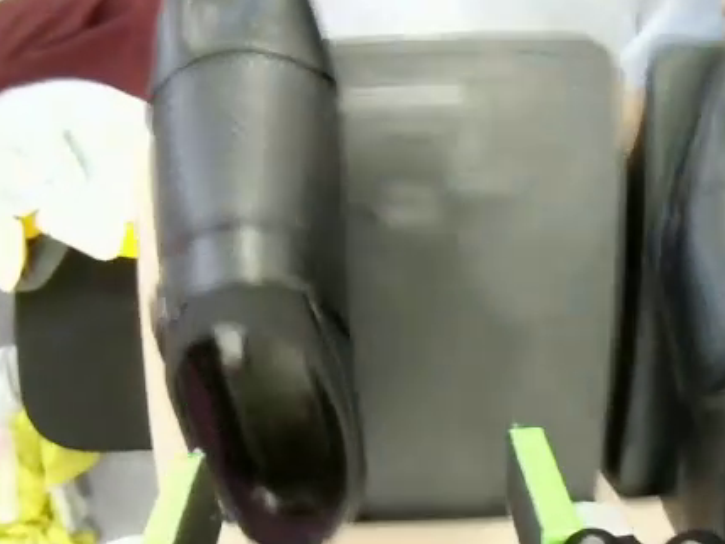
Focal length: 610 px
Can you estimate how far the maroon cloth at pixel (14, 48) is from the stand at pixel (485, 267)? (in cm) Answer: It comes to 57.4 centimeters.
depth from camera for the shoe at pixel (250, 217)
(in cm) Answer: Roughly 21.2 centimeters.
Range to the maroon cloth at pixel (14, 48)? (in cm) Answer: It's 56.4 centimeters away.
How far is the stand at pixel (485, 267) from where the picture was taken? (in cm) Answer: Its depth is about 28.6 centimeters.
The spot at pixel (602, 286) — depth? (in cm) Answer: About 28.4 centimeters from the camera.
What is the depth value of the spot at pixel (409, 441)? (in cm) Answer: Around 30.5 centimeters.
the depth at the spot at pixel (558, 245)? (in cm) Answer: It's 28.1 centimeters away.
